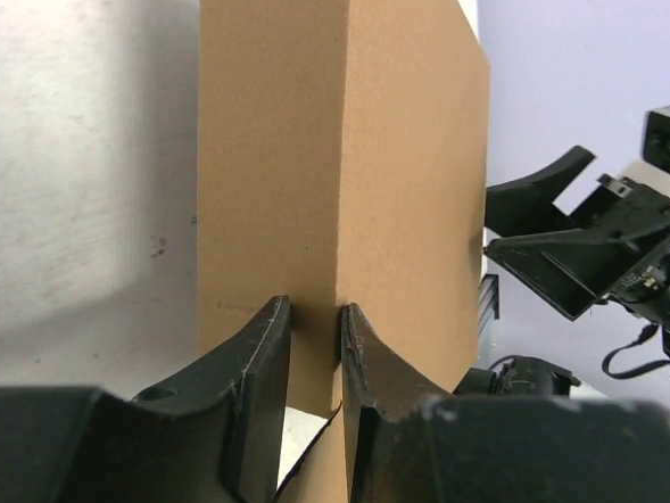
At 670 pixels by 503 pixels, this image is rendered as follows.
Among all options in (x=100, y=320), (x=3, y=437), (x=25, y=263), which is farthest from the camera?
(x=100, y=320)

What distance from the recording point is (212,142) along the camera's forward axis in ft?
0.501

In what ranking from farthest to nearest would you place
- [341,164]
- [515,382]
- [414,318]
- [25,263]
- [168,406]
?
[515,382], [414,318], [25,263], [341,164], [168,406]

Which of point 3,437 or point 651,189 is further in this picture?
point 651,189

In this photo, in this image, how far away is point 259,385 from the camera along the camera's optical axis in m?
0.082

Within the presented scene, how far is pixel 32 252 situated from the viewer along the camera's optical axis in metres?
0.166

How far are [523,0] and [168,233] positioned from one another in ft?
2.296

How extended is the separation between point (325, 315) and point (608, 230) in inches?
9.77

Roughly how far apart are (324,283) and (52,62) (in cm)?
13.7

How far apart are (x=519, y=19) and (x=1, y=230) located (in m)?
0.757

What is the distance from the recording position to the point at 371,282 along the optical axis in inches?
6.63

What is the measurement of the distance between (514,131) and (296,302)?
711 mm

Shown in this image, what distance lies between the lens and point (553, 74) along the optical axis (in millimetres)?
695

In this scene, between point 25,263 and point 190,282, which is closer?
point 25,263

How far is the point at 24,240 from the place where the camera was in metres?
0.164

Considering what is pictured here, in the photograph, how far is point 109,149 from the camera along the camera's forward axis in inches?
7.52

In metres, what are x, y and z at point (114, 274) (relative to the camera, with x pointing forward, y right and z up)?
(0.195, -0.097, -0.010)

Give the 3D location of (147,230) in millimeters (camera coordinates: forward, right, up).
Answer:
(208, -88, 10)

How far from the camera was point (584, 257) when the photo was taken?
306 millimetres

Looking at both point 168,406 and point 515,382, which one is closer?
point 168,406

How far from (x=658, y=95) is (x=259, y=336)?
759 millimetres

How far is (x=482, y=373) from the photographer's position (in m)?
0.569

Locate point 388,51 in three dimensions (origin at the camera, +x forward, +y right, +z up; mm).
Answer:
(168, 20, 74)
